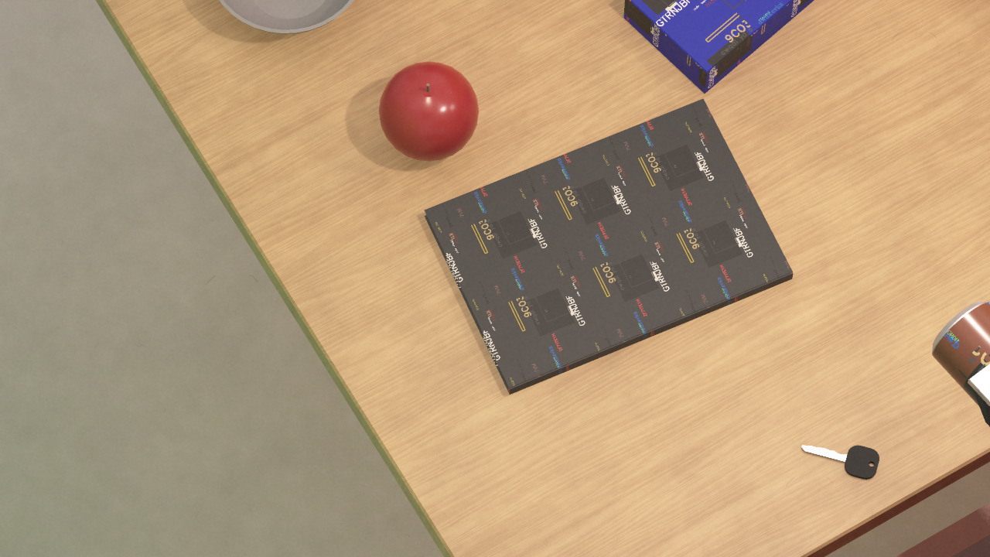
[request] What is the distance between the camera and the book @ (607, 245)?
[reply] 2.92 m from the camera.
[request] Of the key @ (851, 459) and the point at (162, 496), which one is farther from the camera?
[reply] The point at (162, 496) lies farther out.
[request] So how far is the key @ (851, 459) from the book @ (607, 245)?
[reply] The distance is about 0.25 m.
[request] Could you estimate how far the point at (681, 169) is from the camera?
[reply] Estimated at 2.95 m.
